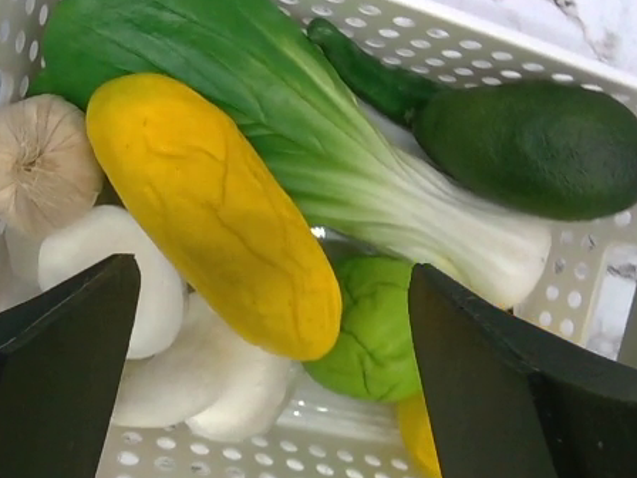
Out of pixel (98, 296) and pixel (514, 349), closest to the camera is pixel (514, 349).
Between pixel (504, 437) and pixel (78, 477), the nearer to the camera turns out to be pixel (504, 437).
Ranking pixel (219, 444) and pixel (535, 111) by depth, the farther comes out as pixel (219, 444).
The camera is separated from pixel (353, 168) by 225 millimetres.
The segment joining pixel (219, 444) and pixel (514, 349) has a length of 201 millimetres.
